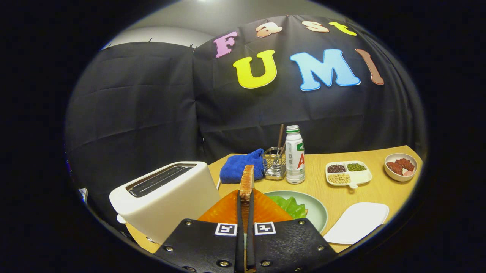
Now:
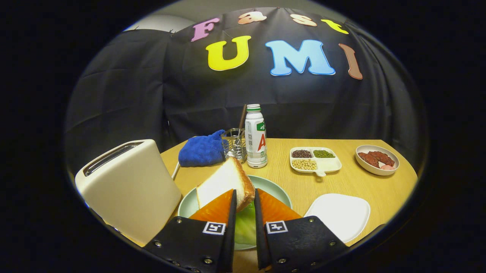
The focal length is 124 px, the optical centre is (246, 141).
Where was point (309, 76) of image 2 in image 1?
[337, 88]
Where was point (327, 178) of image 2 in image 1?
[358, 189]
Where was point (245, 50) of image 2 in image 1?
[272, 66]
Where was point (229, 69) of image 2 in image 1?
[260, 86]
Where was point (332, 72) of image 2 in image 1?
[358, 81]
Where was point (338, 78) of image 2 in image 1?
[364, 87]
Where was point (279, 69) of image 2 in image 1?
[308, 84]
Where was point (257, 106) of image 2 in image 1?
[296, 127]
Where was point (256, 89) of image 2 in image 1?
[288, 106]
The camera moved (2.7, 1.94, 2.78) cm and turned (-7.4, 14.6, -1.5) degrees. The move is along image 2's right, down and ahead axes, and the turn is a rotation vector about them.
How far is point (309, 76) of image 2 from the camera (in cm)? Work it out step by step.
Same point in image 1: (337, 88)
Lens distortion: too large to triangulate
Depth by eye ≈ 51.6 cm
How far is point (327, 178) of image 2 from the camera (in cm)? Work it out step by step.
Same point in image 1: (358, 189)
Lens distortion: too large to triangulate
Depth by eye ≈ 27.1 cm
